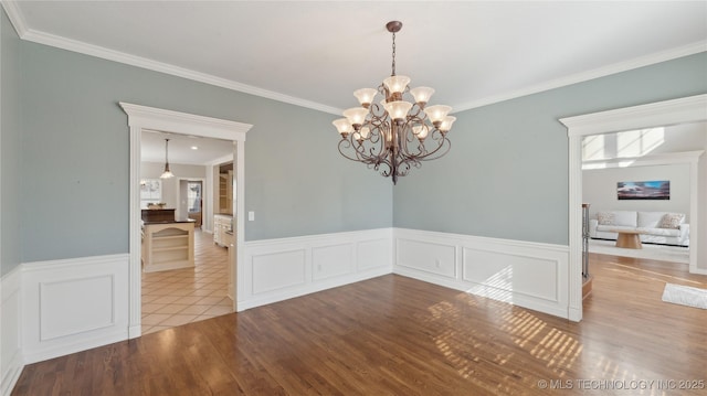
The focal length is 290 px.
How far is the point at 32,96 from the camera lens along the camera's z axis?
2.47 meters

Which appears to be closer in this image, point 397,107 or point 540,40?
point 397,107

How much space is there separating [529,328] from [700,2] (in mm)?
3052

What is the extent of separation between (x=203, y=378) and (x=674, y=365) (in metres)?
3.82

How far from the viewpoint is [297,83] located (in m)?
3.55

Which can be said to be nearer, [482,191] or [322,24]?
[322,24]

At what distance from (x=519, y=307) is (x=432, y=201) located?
74.7 inches

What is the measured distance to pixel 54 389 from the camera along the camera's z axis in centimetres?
213

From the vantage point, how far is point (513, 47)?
106 inches

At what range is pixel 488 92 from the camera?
12.7 ft

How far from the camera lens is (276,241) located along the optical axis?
395cm

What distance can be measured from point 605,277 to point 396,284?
3.75m

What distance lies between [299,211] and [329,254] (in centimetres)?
86

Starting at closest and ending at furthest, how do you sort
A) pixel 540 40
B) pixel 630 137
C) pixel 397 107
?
pixel 397 107 < pixel 540 40 < pixel 630 137

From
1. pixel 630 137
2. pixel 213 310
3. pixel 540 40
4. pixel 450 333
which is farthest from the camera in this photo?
pixel 630 137

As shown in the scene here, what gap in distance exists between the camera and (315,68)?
124 inches

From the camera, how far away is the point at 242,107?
12.0 ft

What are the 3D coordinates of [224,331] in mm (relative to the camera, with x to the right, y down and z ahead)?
(-1357, 1409, 3070)

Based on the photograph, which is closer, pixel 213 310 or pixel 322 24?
pixel 322 24

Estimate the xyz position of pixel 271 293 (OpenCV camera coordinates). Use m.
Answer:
(-1.10, 1.28, 3.89)

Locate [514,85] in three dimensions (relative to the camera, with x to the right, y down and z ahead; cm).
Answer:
(199, -139, 361)

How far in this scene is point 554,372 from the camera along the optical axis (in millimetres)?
2324

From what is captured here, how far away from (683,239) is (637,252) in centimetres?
177
